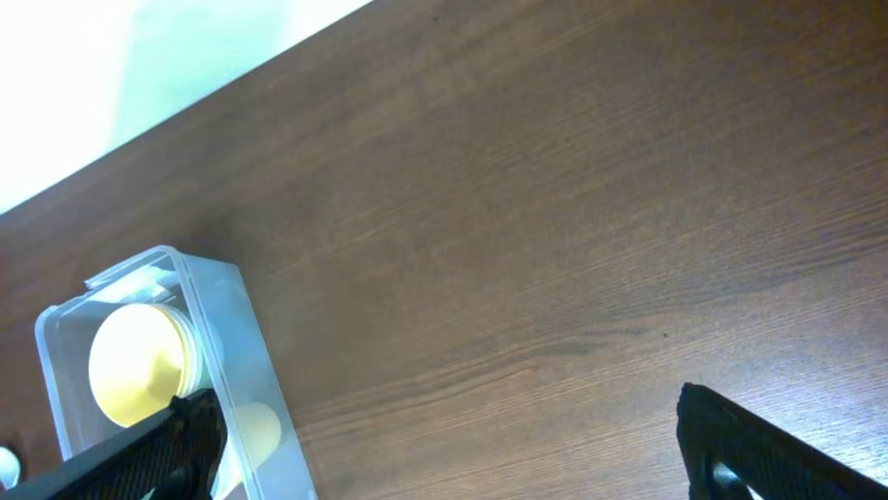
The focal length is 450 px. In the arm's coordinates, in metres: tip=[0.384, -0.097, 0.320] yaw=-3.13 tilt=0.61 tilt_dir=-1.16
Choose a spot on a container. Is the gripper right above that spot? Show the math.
Container: pixel (189, 284)
Spot straight below the gripper: (534, 331)
Gap right in the image: about -0.303 m
Gap up in the image: about 0.040 m
Image right, in the arm's axes = (cos(yaw), sin(yaw)) = (cos(-3.13), sin(-3.13)) = (-1.000, -0.012)
Image up, in the arm's axes = (-sin(yaw), cos(yaw)) = (0.012, -1.000)
Move = gap right * image right + gap up * image up = -0.303 * (-1.000, -0.012) + 0.040 * (0.012, -1.000) = (0.303, -0.036) m
Goal = tip + move = (0.384, -0.097) + (0.303, -0.036) = (0.687, -0.133) m
Distance to move = sqrt(0.303^2 + (-0.036)^2) = 0.305 m
Lined up (within 0.02 m)? 0.305 >= 0.02, so no
